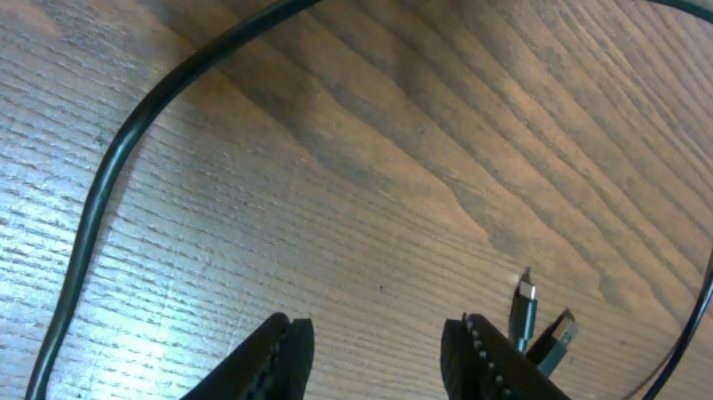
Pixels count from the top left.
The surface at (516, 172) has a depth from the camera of 6.9 inches.
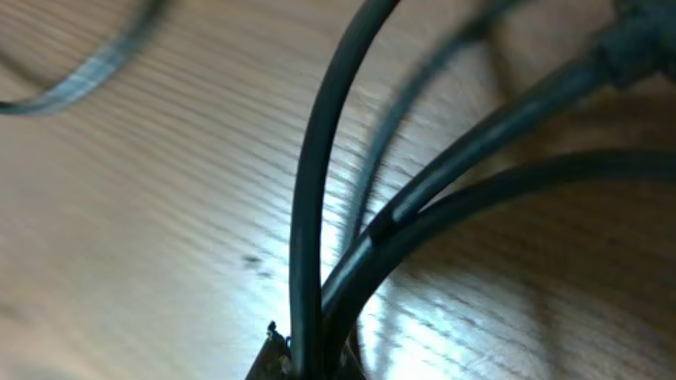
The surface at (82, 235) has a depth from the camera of 6.4 inches.
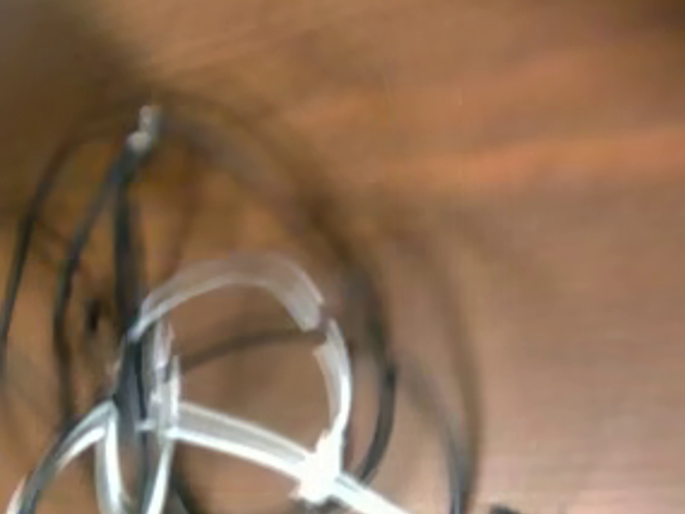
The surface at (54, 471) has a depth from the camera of 12.9 inches.
